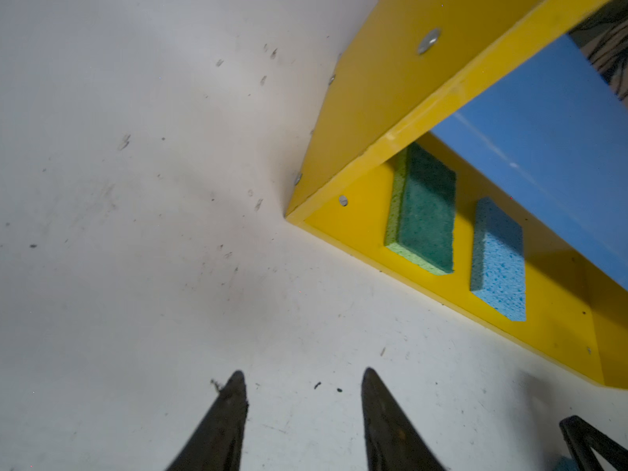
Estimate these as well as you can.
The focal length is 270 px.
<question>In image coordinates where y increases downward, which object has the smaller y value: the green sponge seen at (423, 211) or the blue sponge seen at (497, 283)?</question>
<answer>the green sponge</answer>
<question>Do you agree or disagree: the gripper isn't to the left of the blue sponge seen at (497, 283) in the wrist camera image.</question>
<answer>disagree</answer>
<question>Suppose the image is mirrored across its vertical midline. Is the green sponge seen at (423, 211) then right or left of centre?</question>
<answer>left</answer>
